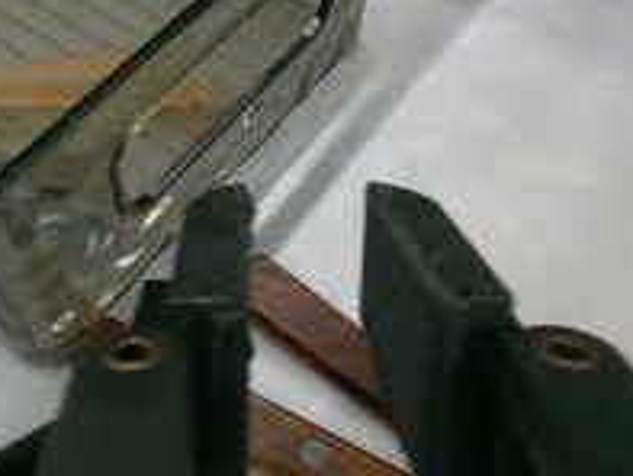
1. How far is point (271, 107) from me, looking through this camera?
195 mm
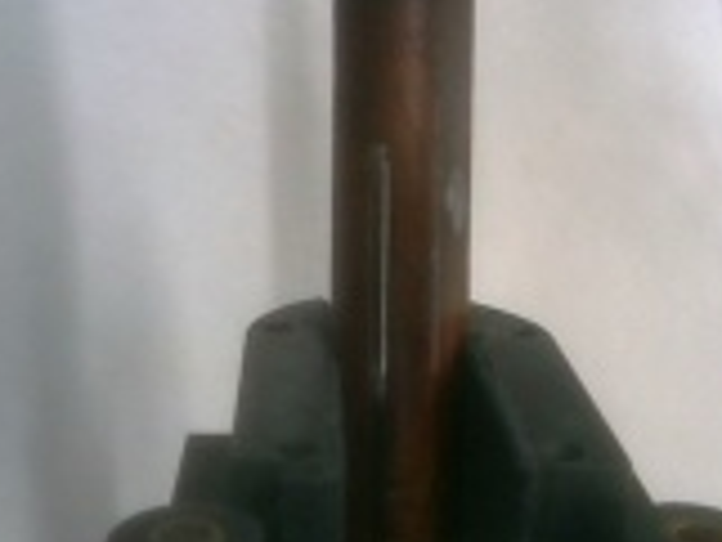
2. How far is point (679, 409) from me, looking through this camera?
205 mm
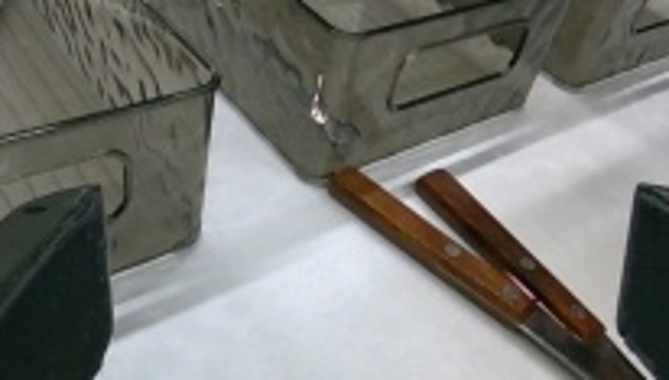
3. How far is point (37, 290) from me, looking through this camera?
73 mm
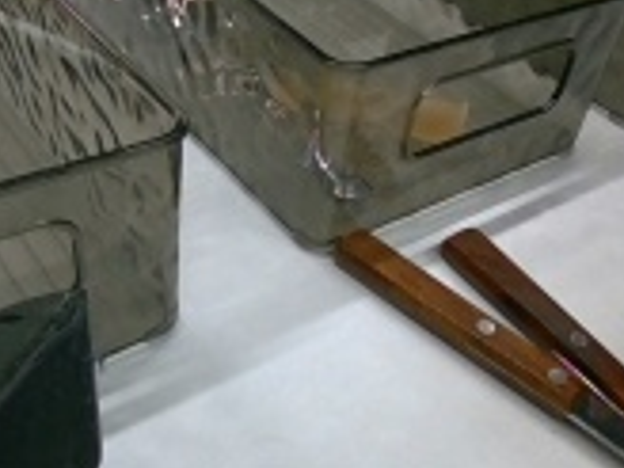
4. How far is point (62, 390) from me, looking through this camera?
86 mm
